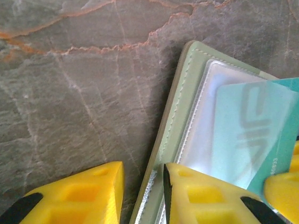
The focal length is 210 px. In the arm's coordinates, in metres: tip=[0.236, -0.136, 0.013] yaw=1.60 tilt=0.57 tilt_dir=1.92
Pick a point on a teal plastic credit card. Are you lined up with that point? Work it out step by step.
Teal plastic credit card: pixel (285, 113)
Going straight down, the gripper lands at: (144, 174)
Offset right in the image ~ 0.082 m
Offset up in the image ~ 0.017 m
Image right, in the arm's axes = (cos(yaw), sin(yaw)) = (cos(1.60), sin(1.60)) = (-0.029, 1.000)
Image up, in the arm's axes = (-sin(yaw), cos(yaw)) = (-1.000, -0.029)
Move = offset right * image right + offset up * image up = 0.082 * (-0.029, 1.000) + 0.017 * (-1.000, -0.029) = (-0.019, 0.082) m
New position = tip + move = (0.236, -0.136) + (-0.019, 0.082) = (0.217, -0.054) m
Length of the move = sqrt((-0.019)**2 + 0.082**2) = 0.084 m
Lined up (within 0.02 m)? 0.084 >= 0.02, so no
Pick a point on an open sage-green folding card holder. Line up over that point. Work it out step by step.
Open sage-green folding card holder: pixel (179, 107)
Going straight down, the gripper lands at: (144, 174)
Offset right in the image ~ 0.015 m
Offset up in the image ~ 0.030 m
Image right, in the arm's axes = (cos(yaw), sin(yaw)) = (cos(1.60), sin(1.60)) = (-0.029, 1.000)
Image up, in the arm's axes = (-sin(yaw), cos(yaw)) = (-1.000, -0.029)
Move = offset right * image right + offset up * image up = 0.015 * (-0.029, 1.000) + 0.030 * (-1.000, -0.029) = (-0.030, 0.014) m
New position = tip + move = (0.236, -0.136) + (-0.030, 0.014) = (0.206, -0.122) m
Length of the move = sqrt((-0.030)**2 + 0.014**2) = 0.033 m
Already lined up (within 0.02 m)? 0.033 >= 0.02, so no
